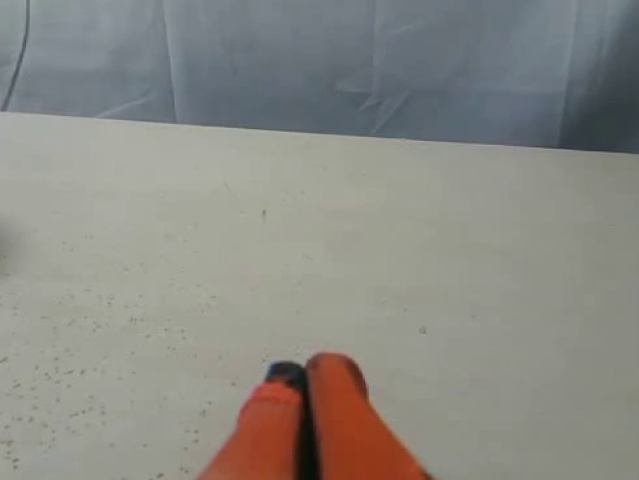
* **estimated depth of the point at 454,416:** 356 mm
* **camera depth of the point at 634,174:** 627 mm
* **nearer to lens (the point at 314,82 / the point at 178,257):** the point at 178,257
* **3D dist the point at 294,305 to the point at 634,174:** 388 mm
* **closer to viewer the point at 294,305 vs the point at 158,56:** the point at 294,305
